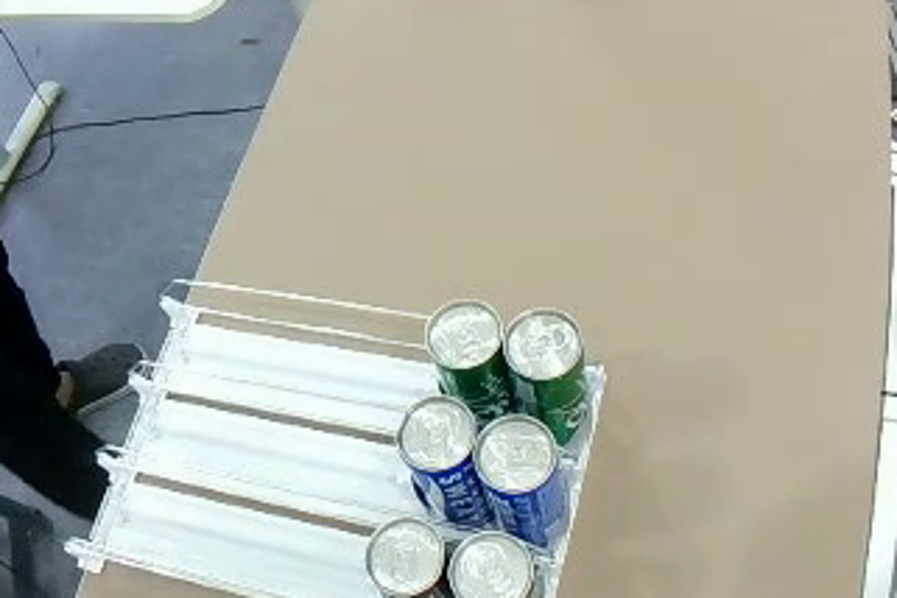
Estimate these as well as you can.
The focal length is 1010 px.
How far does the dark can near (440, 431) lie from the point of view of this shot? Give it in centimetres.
62.9 cm
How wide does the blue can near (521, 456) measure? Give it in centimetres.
4.8 cm
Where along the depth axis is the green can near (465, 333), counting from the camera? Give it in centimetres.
65.3 cm
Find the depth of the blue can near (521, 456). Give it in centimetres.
61.0 cm
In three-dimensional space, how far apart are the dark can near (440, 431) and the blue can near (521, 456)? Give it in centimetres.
5.4 cm
